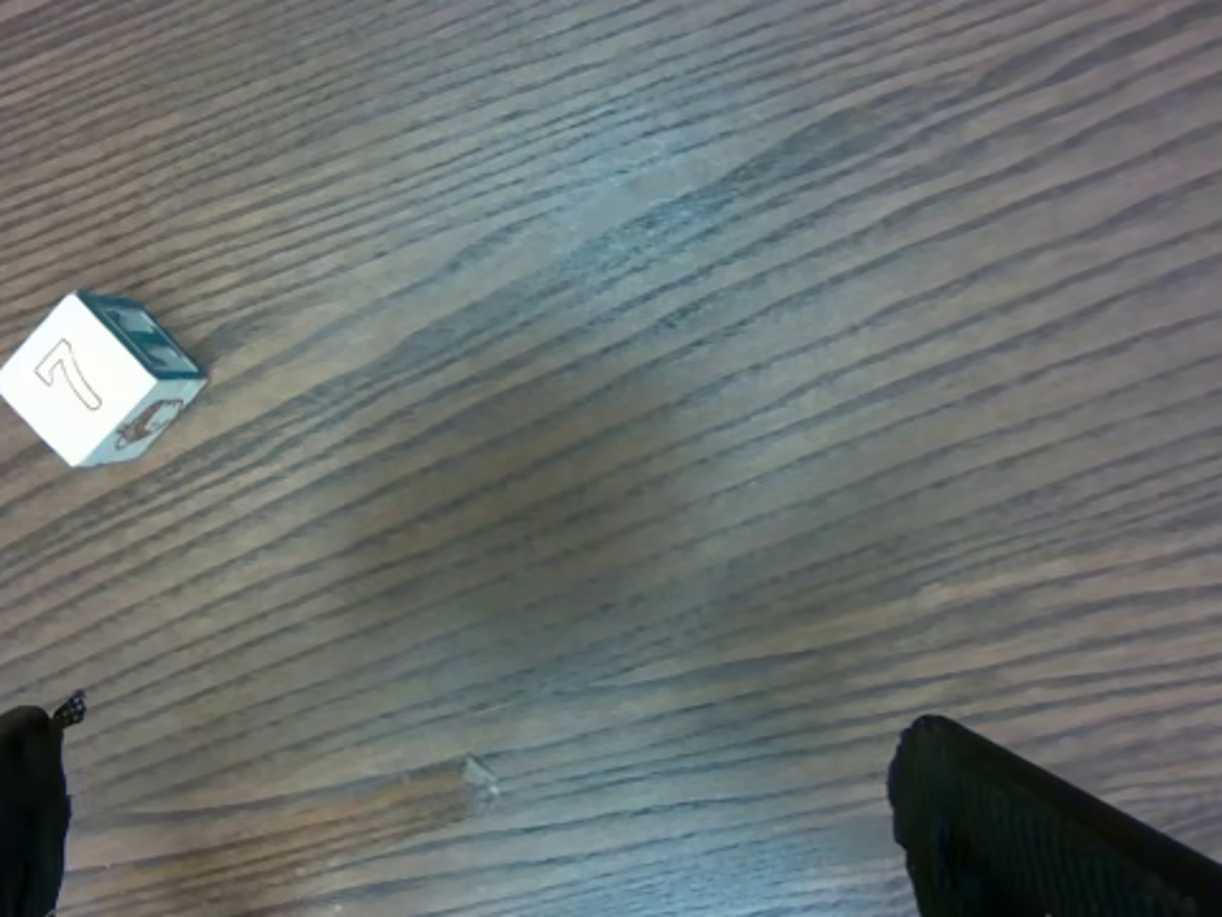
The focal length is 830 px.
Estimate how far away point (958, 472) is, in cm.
20.2
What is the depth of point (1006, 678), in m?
0.206
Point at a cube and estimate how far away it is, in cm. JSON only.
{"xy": [103, 378], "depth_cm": 18.8}
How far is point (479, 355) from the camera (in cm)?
21.0
